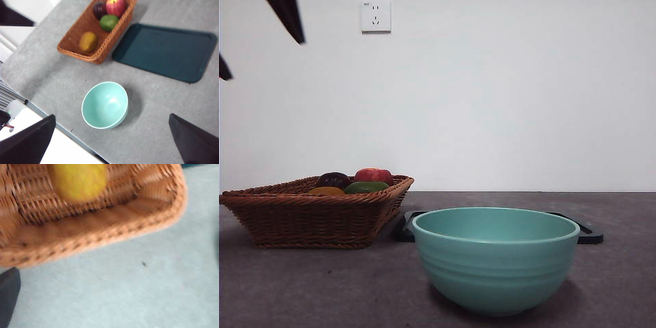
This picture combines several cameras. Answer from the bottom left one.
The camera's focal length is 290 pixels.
need to line the fingers up with the golden fruit @ (77, 166), which way, left or right?

left

I need to center on the wicker basket @ (158, 171). Shift left or right?

right

gripper pushed 9 centimetres where it points... still short of the golden fruit @ (77, 166)? (yes/no)

yes

